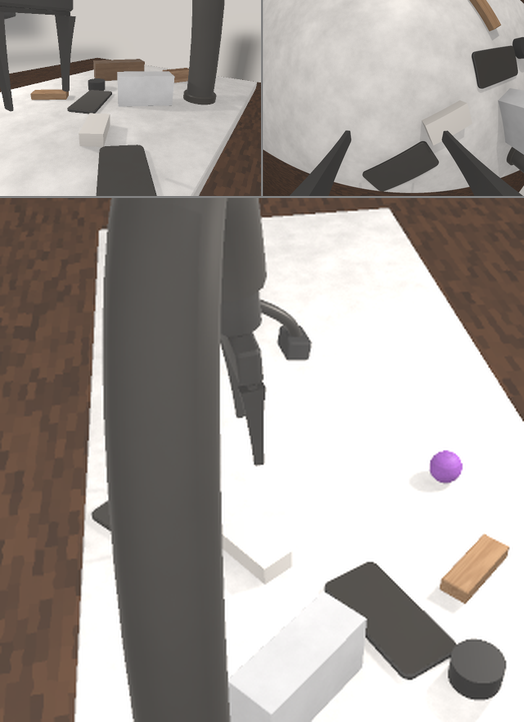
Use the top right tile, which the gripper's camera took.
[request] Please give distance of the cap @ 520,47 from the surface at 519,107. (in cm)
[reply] 15.0
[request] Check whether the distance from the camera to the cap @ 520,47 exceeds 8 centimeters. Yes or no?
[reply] yes
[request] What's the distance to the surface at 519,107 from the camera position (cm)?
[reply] 15.3
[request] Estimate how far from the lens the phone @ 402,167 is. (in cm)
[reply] 22.8
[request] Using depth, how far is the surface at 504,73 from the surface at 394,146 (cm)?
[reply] 28.8
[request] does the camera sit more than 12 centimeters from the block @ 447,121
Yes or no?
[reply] yes
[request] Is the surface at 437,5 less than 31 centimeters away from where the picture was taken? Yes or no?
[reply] yes
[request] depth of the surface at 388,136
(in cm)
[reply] 22.4
